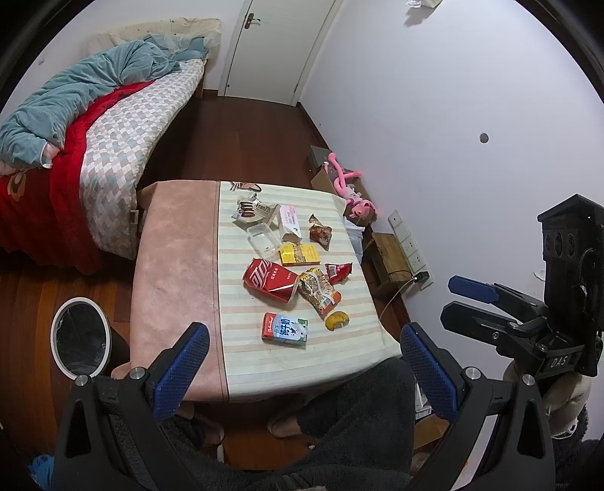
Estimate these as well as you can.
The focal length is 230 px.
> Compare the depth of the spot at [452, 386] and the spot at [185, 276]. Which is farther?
The spot at [185, 276] lies farther out.
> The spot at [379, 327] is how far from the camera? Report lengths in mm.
Around 550 millimetres.
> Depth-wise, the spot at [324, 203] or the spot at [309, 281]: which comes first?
I'd say the spot at [309, 281].
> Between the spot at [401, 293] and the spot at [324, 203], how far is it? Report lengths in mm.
~699 millimetres
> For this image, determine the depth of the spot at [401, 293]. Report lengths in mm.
Its depth is about 1133 millimetres.
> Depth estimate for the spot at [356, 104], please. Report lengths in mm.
Close to 1391 millimetres.
